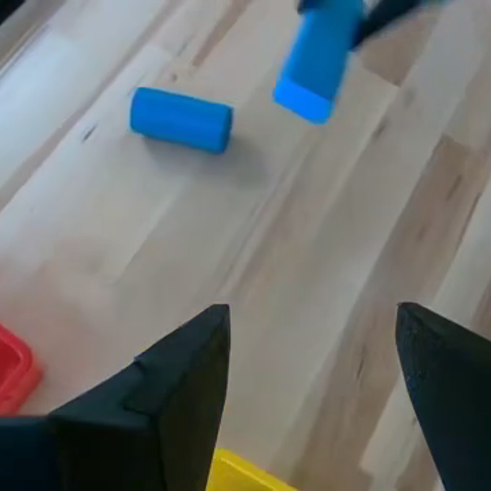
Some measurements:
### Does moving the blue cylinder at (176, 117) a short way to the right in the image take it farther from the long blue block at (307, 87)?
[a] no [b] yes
a

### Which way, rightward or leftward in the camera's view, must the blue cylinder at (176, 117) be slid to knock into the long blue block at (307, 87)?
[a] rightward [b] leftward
a

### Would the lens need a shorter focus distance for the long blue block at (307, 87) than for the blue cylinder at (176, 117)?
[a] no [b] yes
b

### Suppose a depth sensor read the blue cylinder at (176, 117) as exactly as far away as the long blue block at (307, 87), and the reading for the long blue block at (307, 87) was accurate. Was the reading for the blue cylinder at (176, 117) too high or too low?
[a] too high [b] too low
b

